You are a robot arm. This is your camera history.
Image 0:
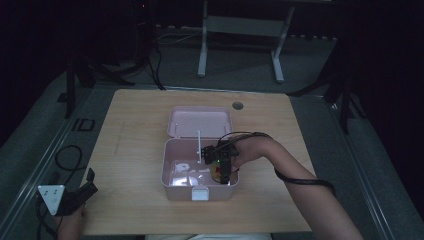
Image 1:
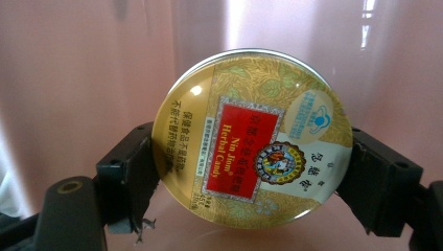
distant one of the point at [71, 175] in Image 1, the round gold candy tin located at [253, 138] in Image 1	the point at [71, 175] in Image 1
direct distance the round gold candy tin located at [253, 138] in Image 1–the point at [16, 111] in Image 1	241 millimetres
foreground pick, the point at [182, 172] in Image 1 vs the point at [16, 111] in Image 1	the point at [182, 172] in Image 1
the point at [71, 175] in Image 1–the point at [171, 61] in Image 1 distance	166 millimetres
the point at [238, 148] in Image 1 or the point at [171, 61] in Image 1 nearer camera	the point at [238, 148] in Image 1
